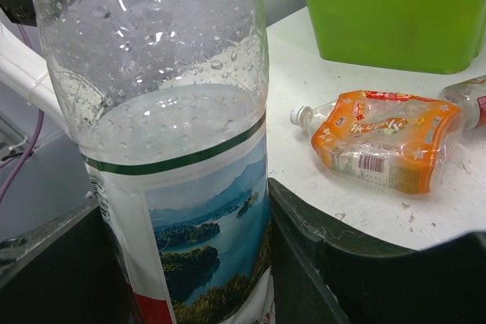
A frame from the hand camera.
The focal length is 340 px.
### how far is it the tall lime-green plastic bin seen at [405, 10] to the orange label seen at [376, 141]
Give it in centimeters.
About 19.9 cm.

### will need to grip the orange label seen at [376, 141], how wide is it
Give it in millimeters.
About 133 mm.

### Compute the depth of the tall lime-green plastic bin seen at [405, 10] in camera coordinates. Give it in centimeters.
About 44.2 cm.

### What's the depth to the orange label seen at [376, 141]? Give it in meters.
About 0.380 m.

